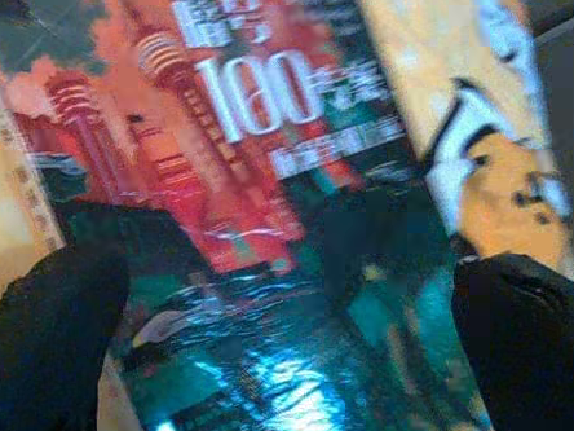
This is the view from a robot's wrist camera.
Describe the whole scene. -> Two black gripper fingers reach in from the lower corners towards a glossy item printed with red towers, dark teal areas and white lettering. A yellow-orange surface with black and white cartoon-like artwork shows on the right. The picture is rather blurry, and a bright reflection shines near the bottom.
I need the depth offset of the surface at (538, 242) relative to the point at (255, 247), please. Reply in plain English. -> It's 0.150 m farther away.
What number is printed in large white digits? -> 100
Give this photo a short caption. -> Gripper over a glossy illustrated cover
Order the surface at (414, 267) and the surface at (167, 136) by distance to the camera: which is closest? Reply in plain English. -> The surface at (167, 136) is in front.
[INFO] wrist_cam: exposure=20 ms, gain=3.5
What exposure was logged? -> 20 ms
